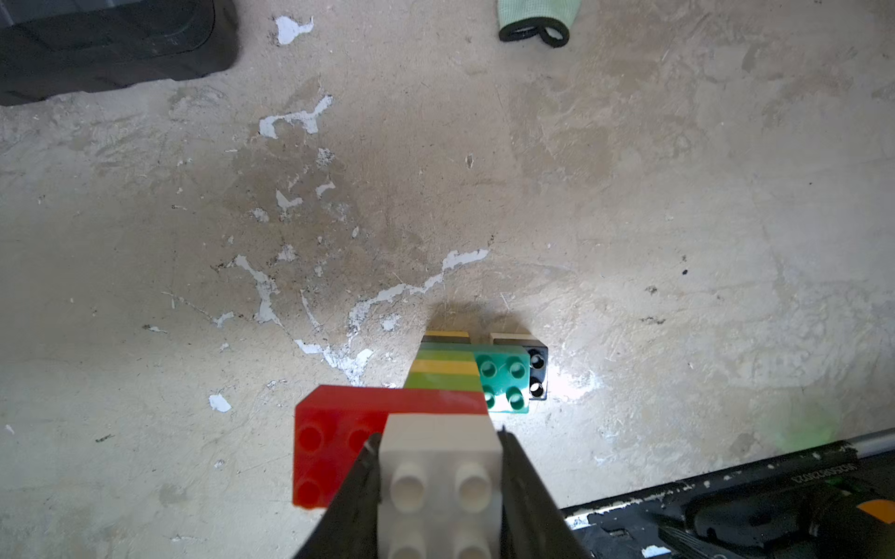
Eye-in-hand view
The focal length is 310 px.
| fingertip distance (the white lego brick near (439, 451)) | 2.2 cm. |
